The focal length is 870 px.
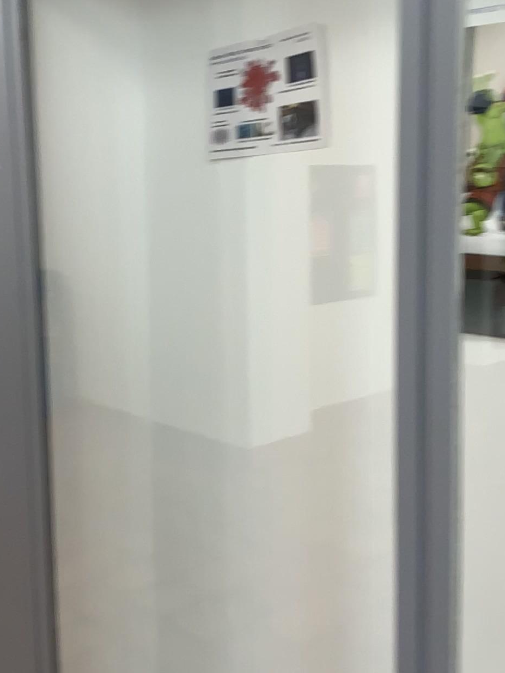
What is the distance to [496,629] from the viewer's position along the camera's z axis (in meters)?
1.39

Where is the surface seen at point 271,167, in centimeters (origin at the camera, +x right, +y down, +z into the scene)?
(3, -32, 161)

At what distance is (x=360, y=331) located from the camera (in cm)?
151

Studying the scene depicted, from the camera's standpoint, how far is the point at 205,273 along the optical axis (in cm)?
179

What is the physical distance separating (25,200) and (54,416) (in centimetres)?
45

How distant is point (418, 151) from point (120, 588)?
1.34 metres

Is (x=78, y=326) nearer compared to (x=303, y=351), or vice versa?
(x=303, y=351)

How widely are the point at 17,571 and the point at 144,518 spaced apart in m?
0.32

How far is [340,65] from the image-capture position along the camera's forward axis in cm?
146

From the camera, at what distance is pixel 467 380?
1.36 metres

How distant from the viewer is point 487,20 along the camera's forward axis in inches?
48.9

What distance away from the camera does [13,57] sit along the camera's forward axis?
1.51m

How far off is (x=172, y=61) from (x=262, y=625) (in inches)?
46.0

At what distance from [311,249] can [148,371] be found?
529 mm

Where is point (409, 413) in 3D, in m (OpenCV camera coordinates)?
(0.17, 0.08, 0.95)

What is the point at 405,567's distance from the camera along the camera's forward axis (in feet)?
3.28

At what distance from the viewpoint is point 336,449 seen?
1595mm

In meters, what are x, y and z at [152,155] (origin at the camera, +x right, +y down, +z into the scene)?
(-0.21, -0.39, 1.83)

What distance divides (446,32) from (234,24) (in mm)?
847
